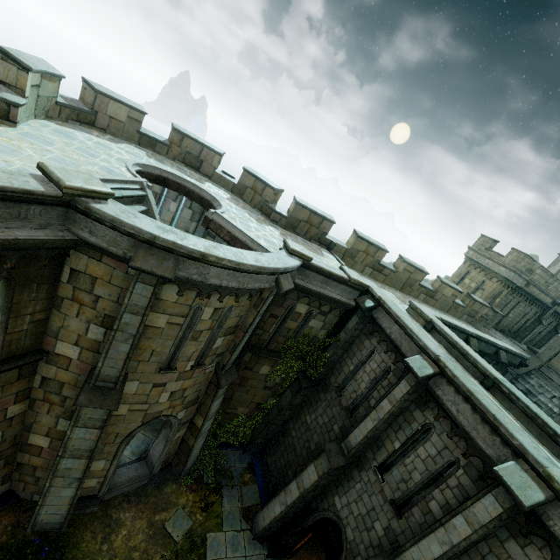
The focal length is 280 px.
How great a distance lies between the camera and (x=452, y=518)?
22.0 feet

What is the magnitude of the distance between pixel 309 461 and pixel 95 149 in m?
14.0

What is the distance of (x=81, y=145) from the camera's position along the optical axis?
8.55m

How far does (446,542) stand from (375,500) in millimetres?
2541

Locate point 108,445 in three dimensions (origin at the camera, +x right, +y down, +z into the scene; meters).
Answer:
(-5.51, 5.32, 8.98)

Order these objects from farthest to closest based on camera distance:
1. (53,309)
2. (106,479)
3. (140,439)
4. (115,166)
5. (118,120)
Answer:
(140,439)
(118,120)
(106,479)
(115,166)
(53,309)

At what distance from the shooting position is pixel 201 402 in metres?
10.8

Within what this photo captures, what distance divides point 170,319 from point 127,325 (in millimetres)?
1023

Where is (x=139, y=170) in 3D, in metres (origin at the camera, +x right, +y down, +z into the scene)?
(-5.06, -3.96, 10.09)

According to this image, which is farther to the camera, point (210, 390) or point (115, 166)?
point (210, 390)

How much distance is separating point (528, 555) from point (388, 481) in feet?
11.4

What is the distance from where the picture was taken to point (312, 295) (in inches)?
441

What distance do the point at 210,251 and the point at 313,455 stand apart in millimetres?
9839

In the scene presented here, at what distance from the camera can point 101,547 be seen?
9203 millimetres

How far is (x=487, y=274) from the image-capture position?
72.4ft

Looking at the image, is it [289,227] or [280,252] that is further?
[289,227]

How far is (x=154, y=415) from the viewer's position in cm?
923

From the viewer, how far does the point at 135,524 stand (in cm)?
1012

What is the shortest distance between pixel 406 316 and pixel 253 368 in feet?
22.4

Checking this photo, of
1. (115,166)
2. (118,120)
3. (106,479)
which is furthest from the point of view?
(118,120)

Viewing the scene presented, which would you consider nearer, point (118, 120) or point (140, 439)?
point (118, 120)

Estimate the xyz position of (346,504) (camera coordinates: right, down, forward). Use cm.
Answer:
(227, 772, 962)

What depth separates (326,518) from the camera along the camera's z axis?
10.1m
